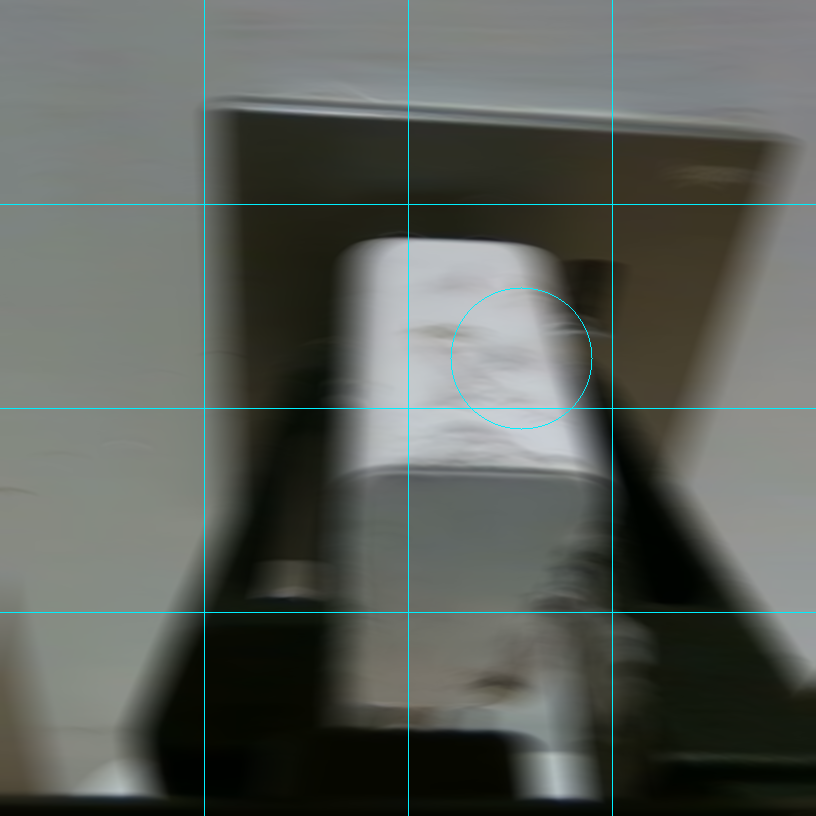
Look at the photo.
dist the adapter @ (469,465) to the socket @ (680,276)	6.7 cm
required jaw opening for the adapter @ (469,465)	3.1 cm
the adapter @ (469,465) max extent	7.2 cm
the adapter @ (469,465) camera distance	9.0 cm
